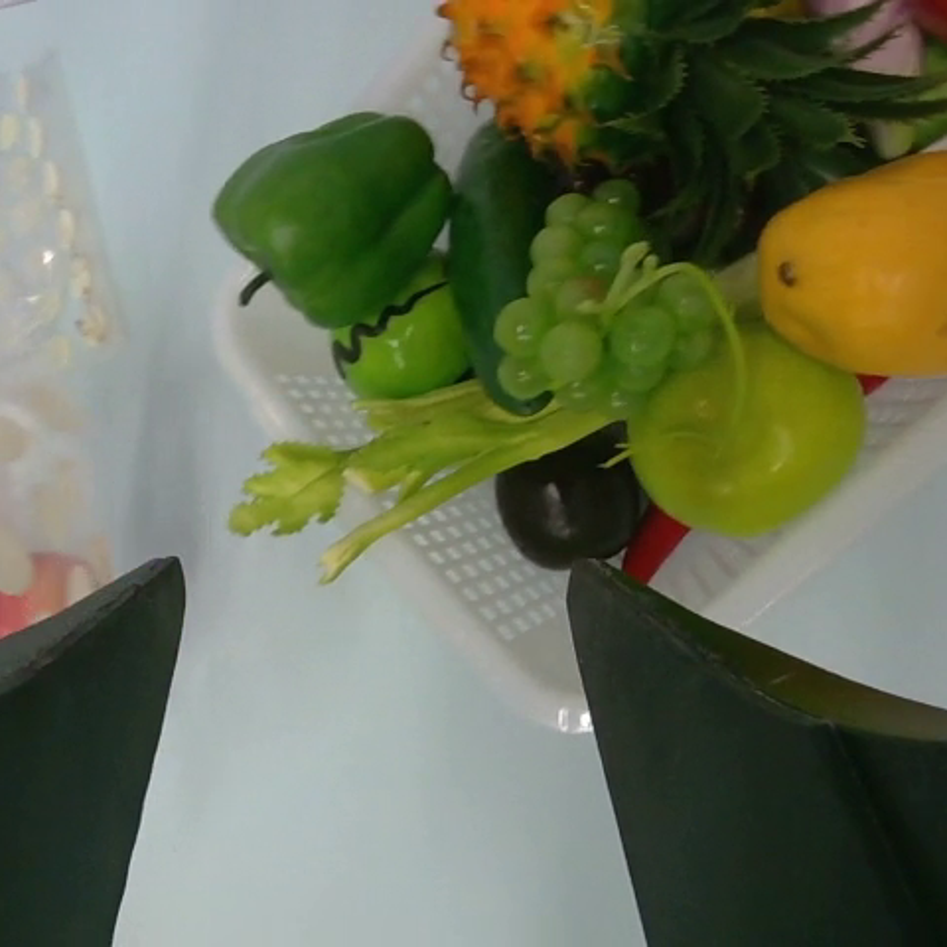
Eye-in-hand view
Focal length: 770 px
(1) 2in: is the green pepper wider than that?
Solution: Yes
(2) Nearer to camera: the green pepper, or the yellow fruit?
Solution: The yellow fruit is nearer the lens.
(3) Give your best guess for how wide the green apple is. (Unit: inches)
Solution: It measures about 2.7in.
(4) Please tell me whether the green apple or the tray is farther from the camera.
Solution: My answer is the tray.
